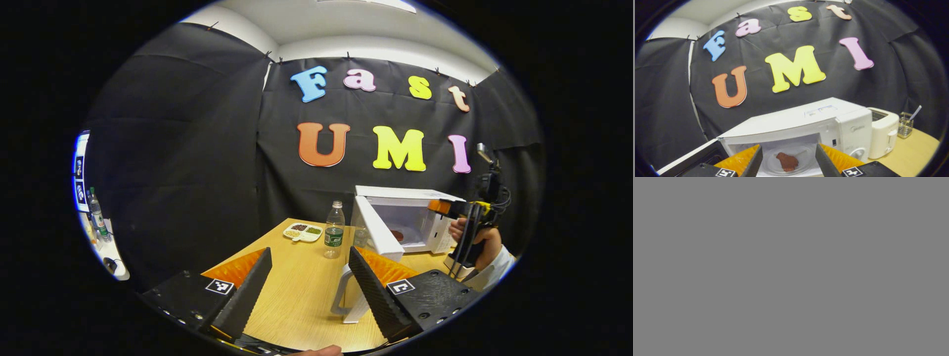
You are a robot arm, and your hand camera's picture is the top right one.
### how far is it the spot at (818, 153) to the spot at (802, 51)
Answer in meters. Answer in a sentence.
The estimated distance from the spot at (802, 51) to the spot at (818, 153) is 0.716 m.

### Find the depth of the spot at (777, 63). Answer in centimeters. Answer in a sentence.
The z-distance from the camera to the spot at (777, 63) is 72.5 cm.

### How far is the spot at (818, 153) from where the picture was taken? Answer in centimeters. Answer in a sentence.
The spot at (818, 153) sits 12.3 cm from the camera.

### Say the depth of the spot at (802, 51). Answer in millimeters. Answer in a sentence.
Looking through the camera, the spot at (802, 51) is about 718 mm away.

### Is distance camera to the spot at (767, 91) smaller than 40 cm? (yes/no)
No

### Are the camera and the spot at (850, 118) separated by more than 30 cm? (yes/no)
No

